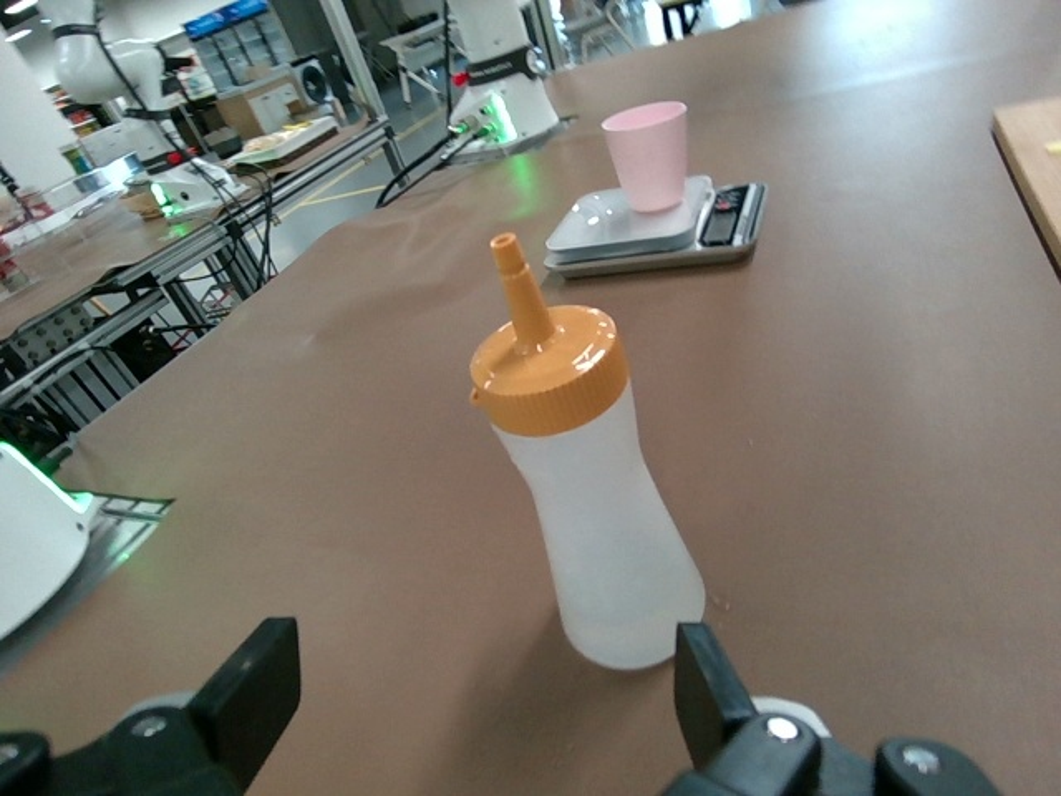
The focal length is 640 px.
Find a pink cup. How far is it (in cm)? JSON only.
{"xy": [647, 136], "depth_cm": 56.1}
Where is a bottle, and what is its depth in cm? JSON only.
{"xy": [551, 373], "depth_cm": 20.3}
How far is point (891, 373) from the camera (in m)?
0.39
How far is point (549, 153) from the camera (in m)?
1.05
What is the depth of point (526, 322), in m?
0.21
